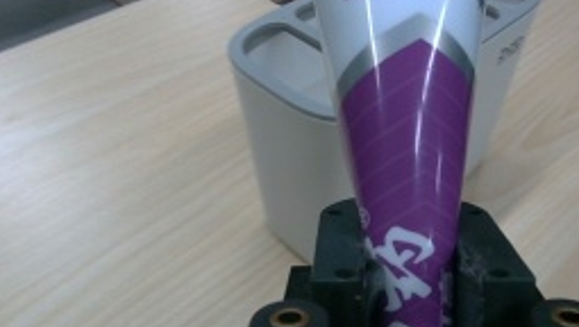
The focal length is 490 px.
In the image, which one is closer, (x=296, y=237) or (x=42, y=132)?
(x=296, y=237)

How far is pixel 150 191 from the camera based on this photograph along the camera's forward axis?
0.992 ft

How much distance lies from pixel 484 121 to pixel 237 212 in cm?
14.7

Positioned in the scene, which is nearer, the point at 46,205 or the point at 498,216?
the point at 498,216

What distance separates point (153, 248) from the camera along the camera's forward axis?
27.2 cm

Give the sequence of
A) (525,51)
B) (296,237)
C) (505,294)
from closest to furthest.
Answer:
1. (505,294)
2. (296,237)
3. (525,51)

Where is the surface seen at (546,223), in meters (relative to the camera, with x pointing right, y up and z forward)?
(0.149, -0.035, 0.268)

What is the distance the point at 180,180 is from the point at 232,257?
0.226 feet

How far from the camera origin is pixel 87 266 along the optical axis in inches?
10.47

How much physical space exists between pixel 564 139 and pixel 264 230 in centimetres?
21.2

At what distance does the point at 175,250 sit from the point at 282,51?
0.12m

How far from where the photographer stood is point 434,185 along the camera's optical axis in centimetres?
7.8

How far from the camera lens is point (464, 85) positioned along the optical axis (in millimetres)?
80

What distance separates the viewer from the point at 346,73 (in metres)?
0.09

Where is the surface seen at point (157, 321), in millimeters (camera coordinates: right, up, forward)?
(-62, -75, 239)

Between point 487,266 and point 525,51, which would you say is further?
point 525,51

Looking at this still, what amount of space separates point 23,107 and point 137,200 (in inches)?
5.06

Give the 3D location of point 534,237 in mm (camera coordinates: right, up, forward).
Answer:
(139, -41, 261)

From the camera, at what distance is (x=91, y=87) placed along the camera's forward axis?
0.38 m

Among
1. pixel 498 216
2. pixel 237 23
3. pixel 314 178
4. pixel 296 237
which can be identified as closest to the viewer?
pixel 314 178

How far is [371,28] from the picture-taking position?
3.25 inches

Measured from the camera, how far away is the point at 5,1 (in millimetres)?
1769

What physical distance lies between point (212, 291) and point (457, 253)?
18.8 cm
